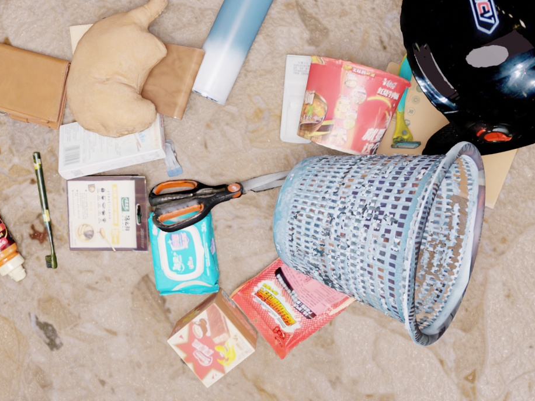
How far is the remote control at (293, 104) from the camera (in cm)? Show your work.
Edges: (296, 55), (295, 143)
True size across the view ≈ 12.8 cm
Size in the image = sqrt((296 - 295)^2 + (143 - 55)^2) = 88 px
Focal length ≈ 540 px
Depth = focal length * true size / size in the image = 540 * 12.8 / 88 = 78.5 cm
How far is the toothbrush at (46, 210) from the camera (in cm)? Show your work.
Edges: (35, 151), (52, 268)
True size across the view ≈ 18.4 cm
Size in the image = sqrt((52 - 35)^2 + (268 - 151)^2) = 118 px
Depth = focal length * true size / size in the image = 540 * 18.4 / 118 = 84.2 cm
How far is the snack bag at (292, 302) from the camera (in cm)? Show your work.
Edges: (280, 357), (352, 297)
True size across the view ≈ 13.8 cm
Size in the image = sqrt((352 - 280)^2 + (357 - 297)^2) = 94 px
Depth = focal length * true size / size in the image = 540 * 13.8 / 94 = 79.3 cm
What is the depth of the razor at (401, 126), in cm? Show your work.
Edges: (405, 56), (396, 148)
True size across the view ≈ 12.8 cm
Size in the image = sqrt((405 - 396)^2 + (148 - 56)^2) = 92 px
Depth = focal length * true size / size in the image = 540 * 12.8 / 92 = 75.1 cm
